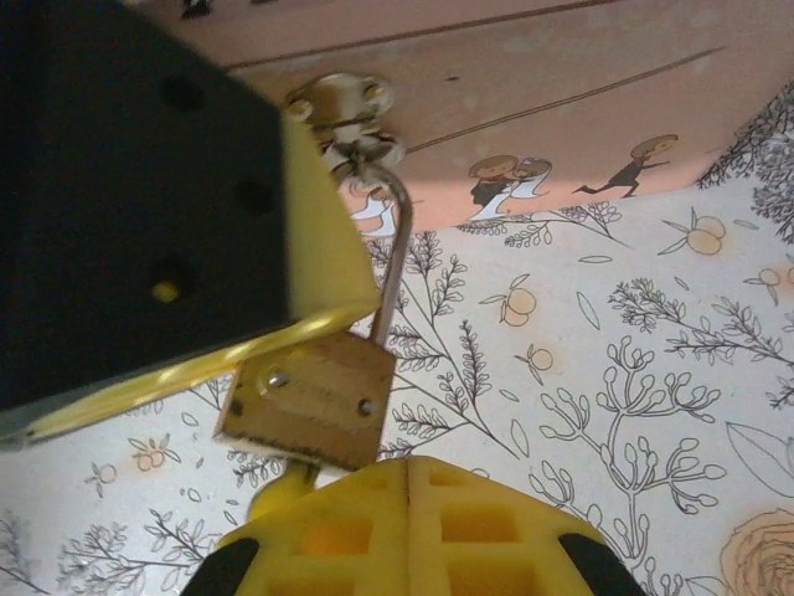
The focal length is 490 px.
Prompt: Which way must you shift to be aligned with the pink box at (521, 87): left or right?
Response: Compared with the jaws, the pink box at (521, 87) is off to the right.

Prompt: How should I move, left or right, to get my gripper in line with the padlock at (310, 400)?
Response: To grasp the padlock at (310, 400), the jaws have to slide left.

Prompt: Depth reading at the pink box at (521, 87)? Answer in meters.
Response: The pink box at (521, 87) is at a depth of 0.109 m.

